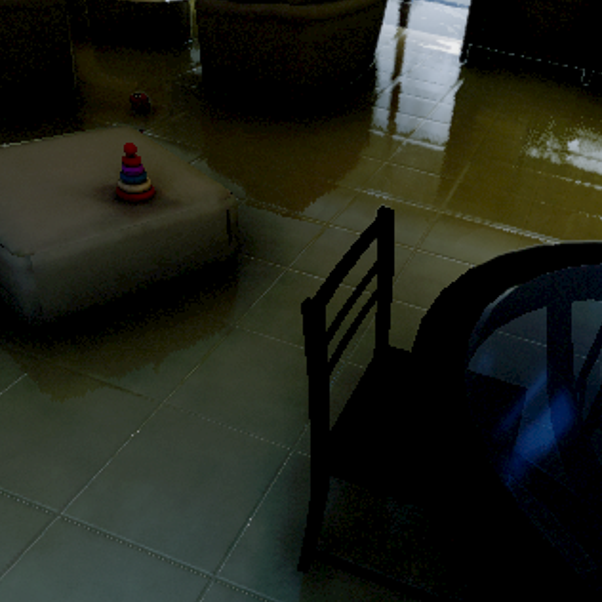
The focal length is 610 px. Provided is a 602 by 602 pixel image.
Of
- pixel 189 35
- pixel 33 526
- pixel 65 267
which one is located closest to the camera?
pixel 33 526

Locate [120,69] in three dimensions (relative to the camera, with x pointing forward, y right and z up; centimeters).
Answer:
(519, -139, 183)

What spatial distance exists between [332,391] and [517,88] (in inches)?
183

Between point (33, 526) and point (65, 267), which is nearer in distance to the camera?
point (33, 526)

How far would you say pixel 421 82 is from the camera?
18.5 ft

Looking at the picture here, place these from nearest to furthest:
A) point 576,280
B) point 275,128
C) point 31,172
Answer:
point 576,280
point 31,172
point 275,128

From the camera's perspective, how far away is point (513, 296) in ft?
4.94

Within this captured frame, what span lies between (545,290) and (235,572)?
1155 millimetres

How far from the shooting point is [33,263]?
2.29 metres

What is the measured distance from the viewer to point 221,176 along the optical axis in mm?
3731

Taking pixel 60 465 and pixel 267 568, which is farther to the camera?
pixel 60 465

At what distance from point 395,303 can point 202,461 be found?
118cm

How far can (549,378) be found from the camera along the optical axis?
5.46 feet

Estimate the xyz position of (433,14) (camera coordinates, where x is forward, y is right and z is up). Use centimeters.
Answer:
(827, 184, 388)

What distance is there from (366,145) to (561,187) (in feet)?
4.47

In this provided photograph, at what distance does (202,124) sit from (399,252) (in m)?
1.94

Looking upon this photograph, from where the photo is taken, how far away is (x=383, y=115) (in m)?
4.82

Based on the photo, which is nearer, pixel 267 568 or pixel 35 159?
pixel 267 568

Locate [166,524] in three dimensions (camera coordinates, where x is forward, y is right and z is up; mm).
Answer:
(1815, -379, -654)

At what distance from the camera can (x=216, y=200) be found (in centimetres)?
269

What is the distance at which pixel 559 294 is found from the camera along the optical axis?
161cm

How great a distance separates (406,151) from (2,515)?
131 inches

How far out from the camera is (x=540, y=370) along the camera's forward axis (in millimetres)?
2423
